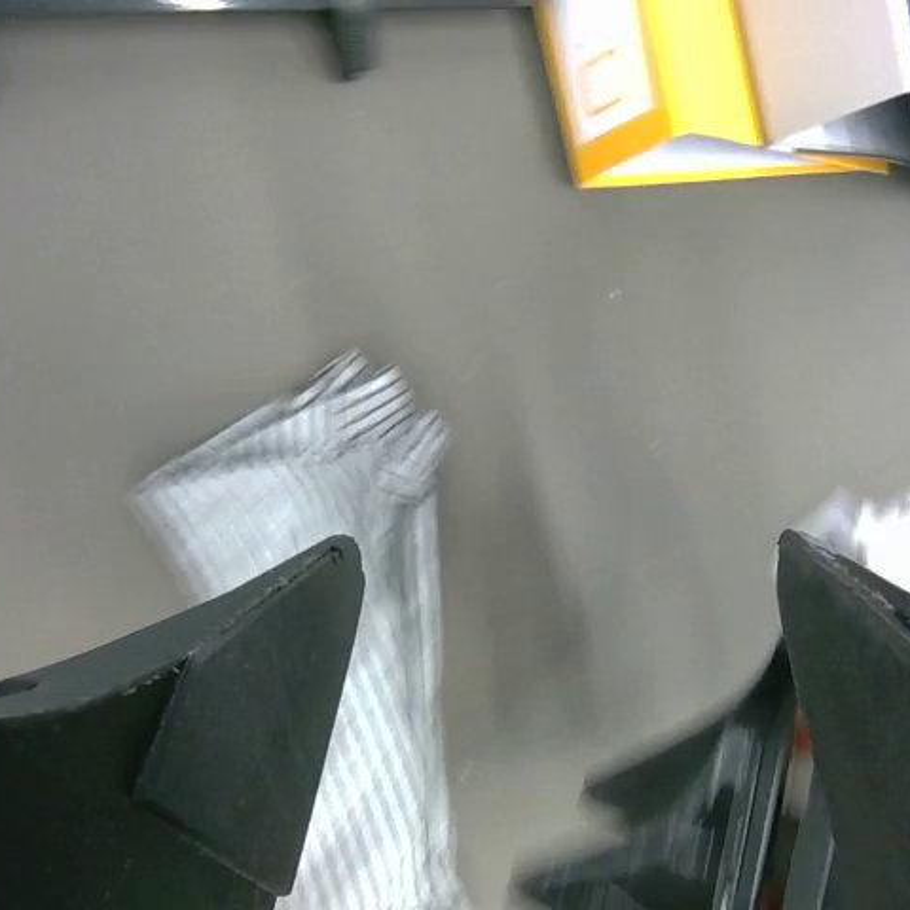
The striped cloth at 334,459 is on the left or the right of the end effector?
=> left
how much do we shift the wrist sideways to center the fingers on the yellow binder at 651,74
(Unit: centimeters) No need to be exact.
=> 4 centimeters right
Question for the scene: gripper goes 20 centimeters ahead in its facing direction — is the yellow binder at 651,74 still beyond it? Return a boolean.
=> true
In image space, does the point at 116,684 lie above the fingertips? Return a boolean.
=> false
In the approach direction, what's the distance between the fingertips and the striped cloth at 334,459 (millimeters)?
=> 118 millimeters
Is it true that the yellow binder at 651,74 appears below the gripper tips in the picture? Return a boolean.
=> false
